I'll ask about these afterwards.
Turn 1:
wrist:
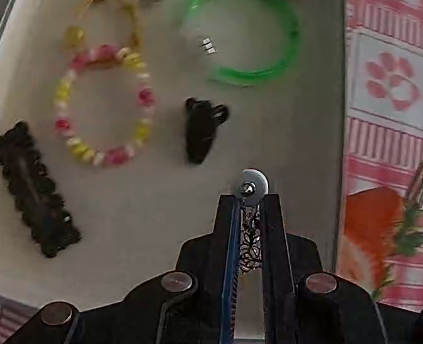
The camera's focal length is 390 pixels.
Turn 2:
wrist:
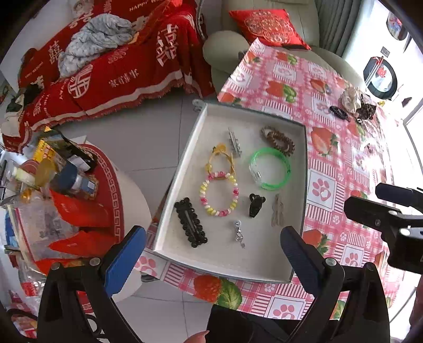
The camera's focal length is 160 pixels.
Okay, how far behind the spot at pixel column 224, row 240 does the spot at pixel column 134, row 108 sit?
~80.6 centimeters
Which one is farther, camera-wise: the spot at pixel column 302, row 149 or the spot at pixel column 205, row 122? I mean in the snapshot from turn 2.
The spot at pixel column 205, row 122
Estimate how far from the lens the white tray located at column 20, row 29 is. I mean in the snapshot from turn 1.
~21.8 centimeters
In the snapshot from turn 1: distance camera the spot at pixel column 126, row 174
~22.2 centimeters
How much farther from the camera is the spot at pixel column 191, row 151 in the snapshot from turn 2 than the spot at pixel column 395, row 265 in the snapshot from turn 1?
5.5 centimeters
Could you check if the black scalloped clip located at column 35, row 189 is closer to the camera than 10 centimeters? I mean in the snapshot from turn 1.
No
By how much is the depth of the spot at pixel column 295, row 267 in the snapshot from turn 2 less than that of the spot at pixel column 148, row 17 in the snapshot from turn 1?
15.5 centimeters
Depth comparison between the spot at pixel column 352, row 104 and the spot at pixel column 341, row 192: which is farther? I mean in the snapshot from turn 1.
The spot at pixel column 352, row 104
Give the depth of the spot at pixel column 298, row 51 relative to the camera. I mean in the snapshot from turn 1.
~24.5 centimeters
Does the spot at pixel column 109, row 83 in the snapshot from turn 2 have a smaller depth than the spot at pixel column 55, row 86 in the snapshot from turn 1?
No
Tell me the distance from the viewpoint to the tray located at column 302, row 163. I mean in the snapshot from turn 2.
~26.5 centimeters
